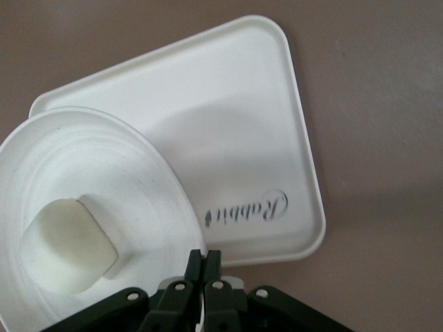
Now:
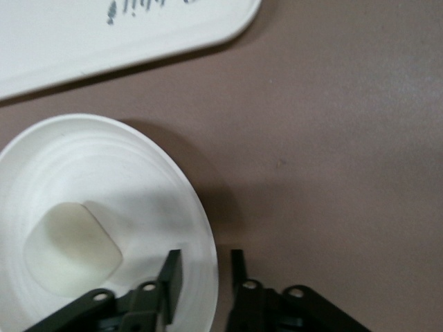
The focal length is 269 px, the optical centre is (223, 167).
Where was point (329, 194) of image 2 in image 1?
out of view
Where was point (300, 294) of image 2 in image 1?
on the gripper
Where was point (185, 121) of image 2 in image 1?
hidden
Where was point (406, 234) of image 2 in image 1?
out of view
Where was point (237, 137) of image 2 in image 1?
hidden
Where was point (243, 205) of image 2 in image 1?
out of view
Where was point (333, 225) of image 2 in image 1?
out of view
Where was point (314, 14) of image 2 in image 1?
[360, 236]
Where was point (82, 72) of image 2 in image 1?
hidden
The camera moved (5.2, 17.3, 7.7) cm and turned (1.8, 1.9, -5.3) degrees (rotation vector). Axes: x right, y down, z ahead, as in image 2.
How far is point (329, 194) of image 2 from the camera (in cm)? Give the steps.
Same point in image 1: out of view, so can't triangulate
Estimated depth ≈ 16.4 cm
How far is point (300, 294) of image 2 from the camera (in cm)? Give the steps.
Same point in image 1: it moves with the camera, so can't triangulate
Estimated depth ≈ 10.6 cm
